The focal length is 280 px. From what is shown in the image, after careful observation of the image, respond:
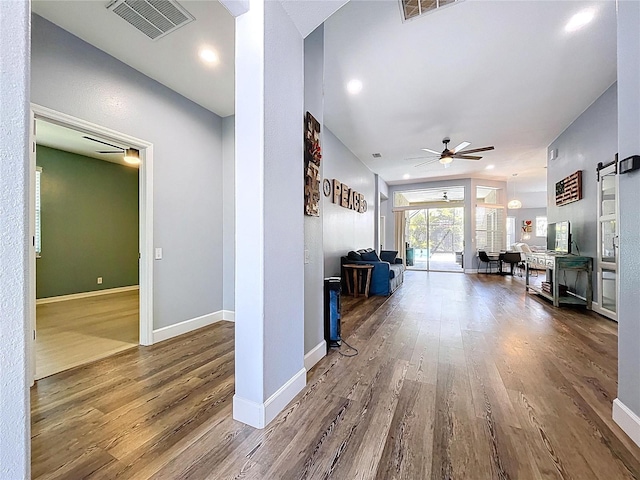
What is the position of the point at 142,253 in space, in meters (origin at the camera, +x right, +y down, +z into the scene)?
(-1.92, 0.15, 2.98)

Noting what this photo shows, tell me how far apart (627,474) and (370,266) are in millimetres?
4106

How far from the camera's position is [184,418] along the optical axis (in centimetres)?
170

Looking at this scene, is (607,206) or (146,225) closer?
(146,225)

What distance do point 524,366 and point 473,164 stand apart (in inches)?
261

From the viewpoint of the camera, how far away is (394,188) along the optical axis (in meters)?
10.2

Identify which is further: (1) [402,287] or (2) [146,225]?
(1) [402,287]

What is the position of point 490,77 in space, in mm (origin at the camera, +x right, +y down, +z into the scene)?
(2197, -2094, 3559)

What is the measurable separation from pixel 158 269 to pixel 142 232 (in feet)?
1.44

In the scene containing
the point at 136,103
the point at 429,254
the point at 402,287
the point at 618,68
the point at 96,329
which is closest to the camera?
the point at 618,68

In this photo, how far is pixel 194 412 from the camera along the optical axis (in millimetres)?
1764

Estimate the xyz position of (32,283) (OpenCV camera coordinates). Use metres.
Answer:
(-2.29, 0.35, 2.20)

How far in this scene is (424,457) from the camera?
1.39 metres

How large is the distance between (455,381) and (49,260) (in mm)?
6749

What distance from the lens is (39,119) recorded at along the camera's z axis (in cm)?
220

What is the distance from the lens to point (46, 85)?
2230 millimetres

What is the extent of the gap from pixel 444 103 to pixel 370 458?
461 cm

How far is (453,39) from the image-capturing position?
9.41ft

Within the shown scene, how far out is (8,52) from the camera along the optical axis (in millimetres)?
633

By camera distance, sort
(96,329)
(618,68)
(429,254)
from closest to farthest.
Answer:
1. (618,68)
2. (96,329)
3. (429,254)

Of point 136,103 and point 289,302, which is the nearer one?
point 289,302

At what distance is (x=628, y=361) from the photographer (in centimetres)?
155

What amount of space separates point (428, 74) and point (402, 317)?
3.21 metres
